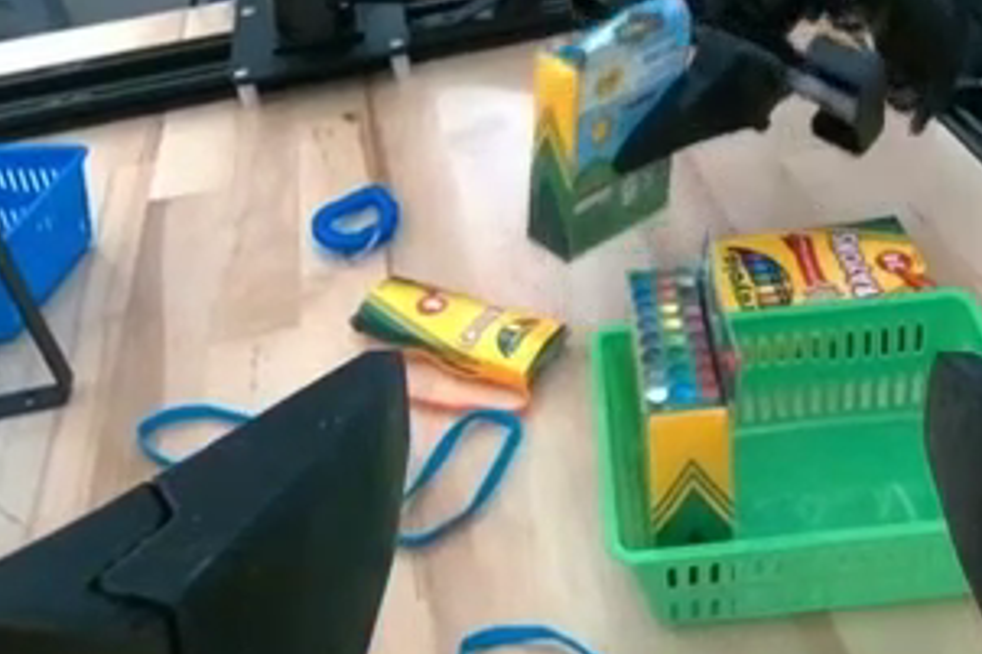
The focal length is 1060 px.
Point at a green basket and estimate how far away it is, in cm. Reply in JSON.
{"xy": [843, 545], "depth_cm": 34.1}
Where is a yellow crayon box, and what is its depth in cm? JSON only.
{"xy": [489, 343], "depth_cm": 48.1}
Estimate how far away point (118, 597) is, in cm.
6.0
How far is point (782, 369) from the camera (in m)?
0.436
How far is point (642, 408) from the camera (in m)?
0.340
